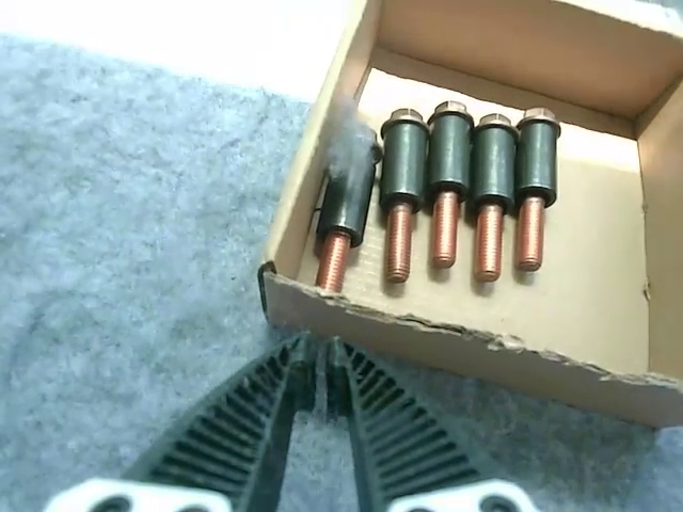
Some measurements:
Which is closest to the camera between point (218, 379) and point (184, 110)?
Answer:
point (218, 379)
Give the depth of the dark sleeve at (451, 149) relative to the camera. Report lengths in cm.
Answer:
roughly 19.5 centimeters
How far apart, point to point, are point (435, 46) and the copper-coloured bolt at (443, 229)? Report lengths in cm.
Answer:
roughly 10.1 centimeters
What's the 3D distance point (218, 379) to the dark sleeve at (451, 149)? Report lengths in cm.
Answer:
roughly 12.5 centimeters
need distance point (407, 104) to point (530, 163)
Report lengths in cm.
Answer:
roughly 6.4 centimeters
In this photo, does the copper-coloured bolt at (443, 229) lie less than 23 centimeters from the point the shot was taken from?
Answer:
yes
